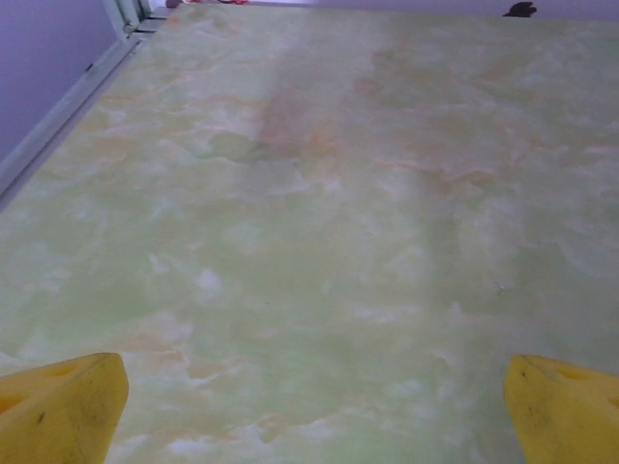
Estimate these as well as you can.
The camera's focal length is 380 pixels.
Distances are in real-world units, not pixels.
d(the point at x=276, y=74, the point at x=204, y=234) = 6.3 inches
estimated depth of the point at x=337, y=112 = 10.4 inches
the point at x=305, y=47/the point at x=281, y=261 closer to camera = The point at x=281, y=261
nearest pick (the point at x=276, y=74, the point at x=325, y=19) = The point at x=276, y=74
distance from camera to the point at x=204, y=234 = 7.9 inches
